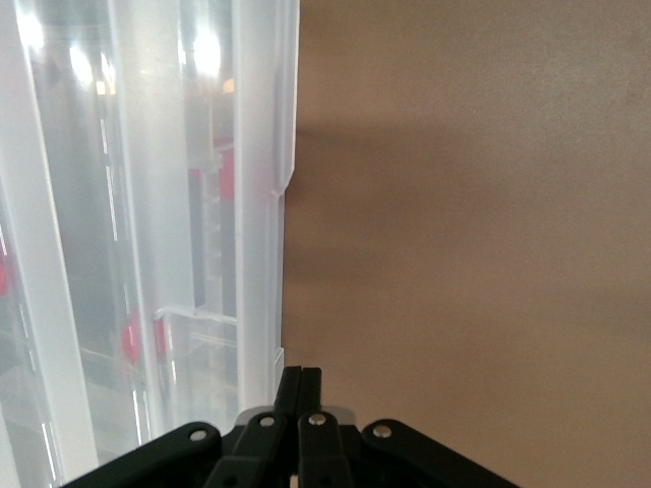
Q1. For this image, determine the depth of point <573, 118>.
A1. 240 mm

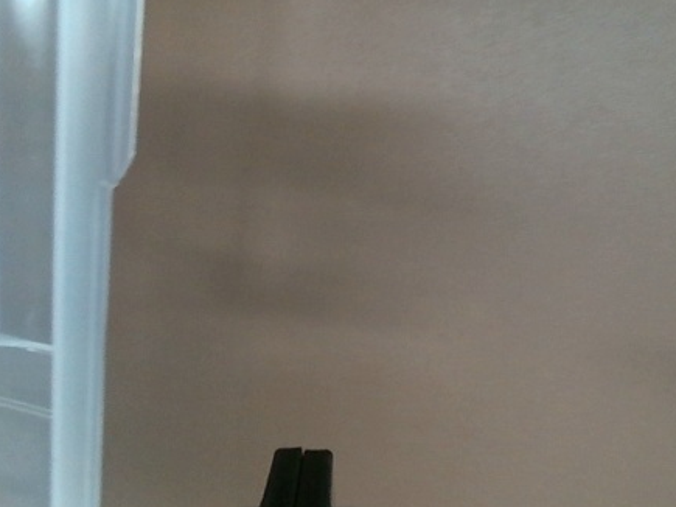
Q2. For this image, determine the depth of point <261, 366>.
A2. 352 mm

